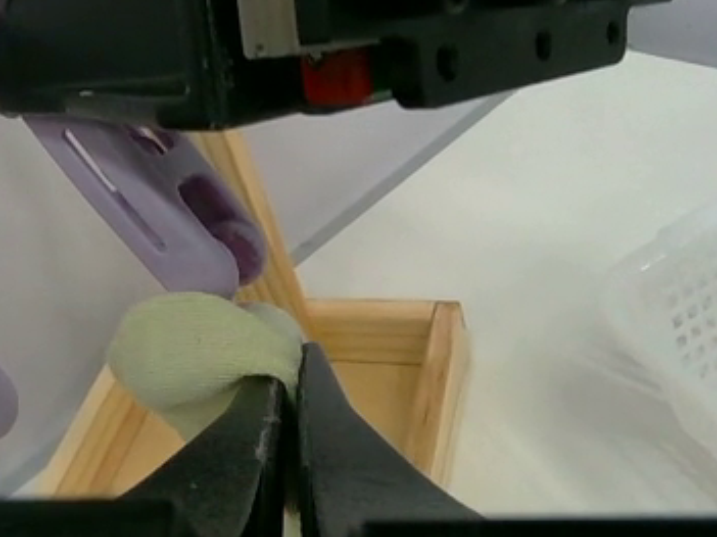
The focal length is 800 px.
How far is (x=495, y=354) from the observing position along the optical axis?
0.539 m

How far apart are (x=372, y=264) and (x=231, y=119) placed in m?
0.548

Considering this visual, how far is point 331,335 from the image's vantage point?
538 millimetres

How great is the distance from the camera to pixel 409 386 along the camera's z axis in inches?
20.69

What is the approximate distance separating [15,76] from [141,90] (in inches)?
1.43

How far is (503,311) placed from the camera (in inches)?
22.27

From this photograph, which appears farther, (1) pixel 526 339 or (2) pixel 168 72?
(1) pixel 526 339

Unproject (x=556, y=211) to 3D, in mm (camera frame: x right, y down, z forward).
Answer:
(152, -44, 631)

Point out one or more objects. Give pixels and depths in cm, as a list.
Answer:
- cream sock (205,362): 13.1 cm

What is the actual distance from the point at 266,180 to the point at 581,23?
0.554m

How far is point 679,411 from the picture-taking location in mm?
455

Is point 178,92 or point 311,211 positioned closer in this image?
point 178,92

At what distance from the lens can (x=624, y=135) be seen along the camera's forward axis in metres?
0.679

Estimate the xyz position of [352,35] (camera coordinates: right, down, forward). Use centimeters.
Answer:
(-0.1, -2.2, 7.5)

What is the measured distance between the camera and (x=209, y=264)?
0.473 ft

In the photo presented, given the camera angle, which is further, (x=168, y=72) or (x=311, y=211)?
(x=311, y=211)

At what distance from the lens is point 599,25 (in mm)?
103

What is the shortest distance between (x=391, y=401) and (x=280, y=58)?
44.8 cm
